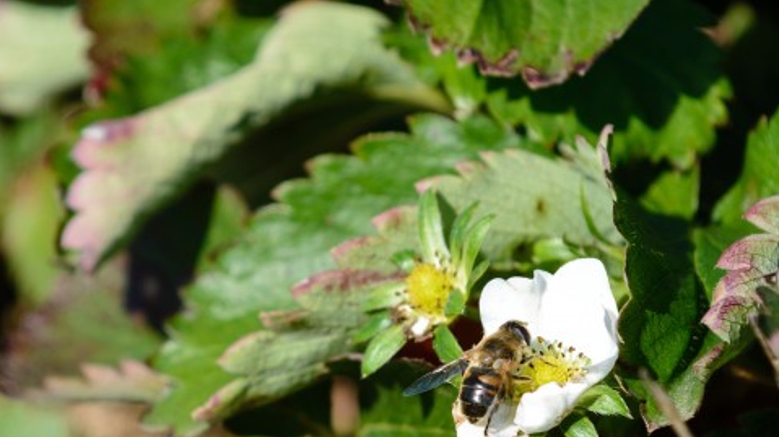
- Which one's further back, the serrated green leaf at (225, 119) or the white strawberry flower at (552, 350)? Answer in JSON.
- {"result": "serrated green leaf"}
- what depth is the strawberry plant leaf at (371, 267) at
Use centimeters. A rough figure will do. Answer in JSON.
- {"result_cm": 29}
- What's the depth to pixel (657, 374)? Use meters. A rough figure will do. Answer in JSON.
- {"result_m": 0.27}
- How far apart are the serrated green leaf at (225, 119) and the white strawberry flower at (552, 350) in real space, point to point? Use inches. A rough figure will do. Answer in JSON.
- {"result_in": 3}
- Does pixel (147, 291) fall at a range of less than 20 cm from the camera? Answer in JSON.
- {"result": false}
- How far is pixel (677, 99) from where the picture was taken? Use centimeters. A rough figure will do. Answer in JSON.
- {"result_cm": 31}
